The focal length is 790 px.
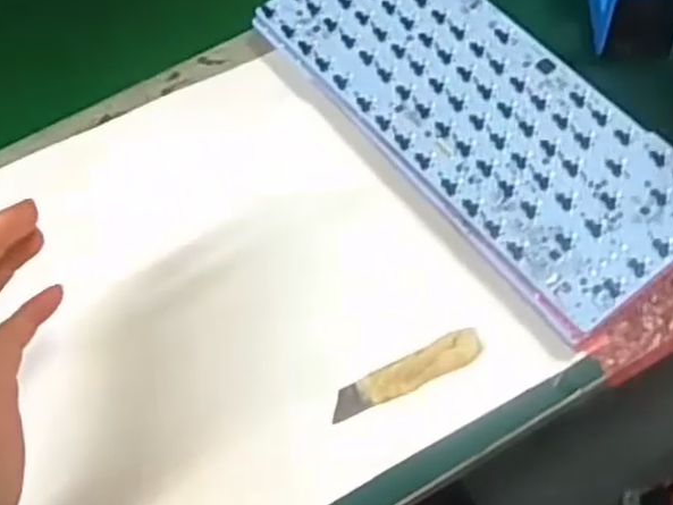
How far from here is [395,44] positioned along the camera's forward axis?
0.524 metres

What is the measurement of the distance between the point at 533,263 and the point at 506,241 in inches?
0.81

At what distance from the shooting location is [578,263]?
429 millimetres

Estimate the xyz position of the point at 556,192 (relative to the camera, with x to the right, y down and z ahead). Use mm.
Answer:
(130, -34, 453)

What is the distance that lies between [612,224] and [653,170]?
45 millimetres

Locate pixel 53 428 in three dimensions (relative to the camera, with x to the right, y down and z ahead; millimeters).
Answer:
(-152, 98, 442)

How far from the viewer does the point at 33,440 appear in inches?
17.15

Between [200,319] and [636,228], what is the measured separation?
26.2cm

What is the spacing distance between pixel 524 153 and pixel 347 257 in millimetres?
126

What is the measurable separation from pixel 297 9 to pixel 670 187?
27.0 centimetres

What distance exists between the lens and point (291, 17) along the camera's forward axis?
0.548m

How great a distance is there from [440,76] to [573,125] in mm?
90

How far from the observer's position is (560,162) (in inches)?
18.21

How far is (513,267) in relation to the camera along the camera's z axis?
1.429ft

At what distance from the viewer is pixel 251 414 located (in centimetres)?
47.5

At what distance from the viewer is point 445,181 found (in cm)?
46.8

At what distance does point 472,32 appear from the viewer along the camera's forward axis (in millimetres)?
520

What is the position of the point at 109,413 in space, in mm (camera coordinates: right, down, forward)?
(-126, 93, 455)
